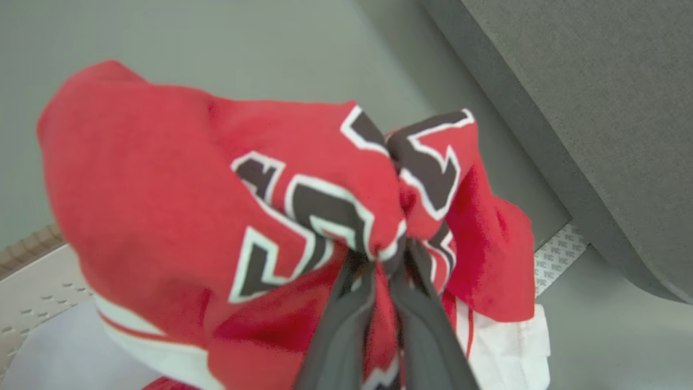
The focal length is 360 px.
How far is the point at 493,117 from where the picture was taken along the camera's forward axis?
45.7 cm

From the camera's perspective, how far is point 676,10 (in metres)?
0.222

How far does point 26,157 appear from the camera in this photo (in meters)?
0.342

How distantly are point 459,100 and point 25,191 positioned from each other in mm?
472

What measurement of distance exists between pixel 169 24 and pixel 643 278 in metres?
0.598

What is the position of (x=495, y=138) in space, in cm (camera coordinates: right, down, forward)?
(19.4, -7.3, 44.9)

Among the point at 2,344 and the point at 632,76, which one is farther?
the point at 632,76

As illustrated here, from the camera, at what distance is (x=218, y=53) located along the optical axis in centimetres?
41.5

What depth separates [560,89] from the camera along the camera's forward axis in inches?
12.61

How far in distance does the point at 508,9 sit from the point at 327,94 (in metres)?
0.209

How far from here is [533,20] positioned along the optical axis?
31.4cm

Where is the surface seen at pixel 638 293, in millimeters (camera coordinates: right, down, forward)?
(387, 130, 423)

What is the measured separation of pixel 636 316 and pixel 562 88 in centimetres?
32.4

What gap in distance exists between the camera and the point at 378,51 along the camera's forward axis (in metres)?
0.461

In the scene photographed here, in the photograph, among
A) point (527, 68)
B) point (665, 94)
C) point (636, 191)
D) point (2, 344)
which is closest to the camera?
point (2, 344)

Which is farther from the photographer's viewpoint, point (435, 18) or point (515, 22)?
point (435, 18)

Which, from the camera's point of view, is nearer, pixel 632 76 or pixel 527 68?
pixel 632 76

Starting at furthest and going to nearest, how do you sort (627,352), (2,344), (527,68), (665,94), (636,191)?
1. (627,352)
2. (527,68)
3. (636,191)
4. (665,94)
5. (2,344)

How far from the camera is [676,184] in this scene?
0.867ft

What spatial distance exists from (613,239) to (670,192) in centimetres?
10.2

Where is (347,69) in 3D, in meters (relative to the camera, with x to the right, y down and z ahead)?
(0.002, -0.153, 0.442)

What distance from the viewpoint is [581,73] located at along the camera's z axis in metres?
0.296

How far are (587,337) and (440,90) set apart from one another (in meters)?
0.359
